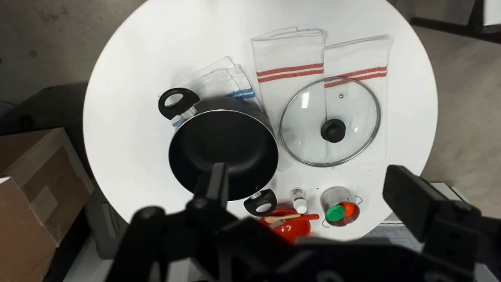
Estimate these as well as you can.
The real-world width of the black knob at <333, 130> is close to 58 millimetres.
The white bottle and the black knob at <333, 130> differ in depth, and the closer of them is the black knob.
